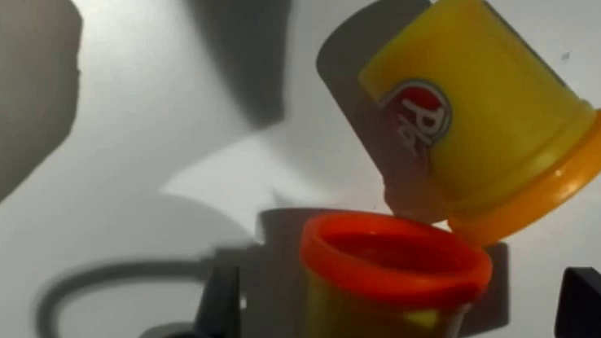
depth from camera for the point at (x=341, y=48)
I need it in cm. ~18.3 centimeters
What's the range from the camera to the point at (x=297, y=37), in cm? ~18.2 centimeters
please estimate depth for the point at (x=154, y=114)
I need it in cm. ~18.1 centimeters
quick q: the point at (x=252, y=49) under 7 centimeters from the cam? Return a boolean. false
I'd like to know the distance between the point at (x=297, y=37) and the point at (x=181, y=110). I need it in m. ~0.041 meters
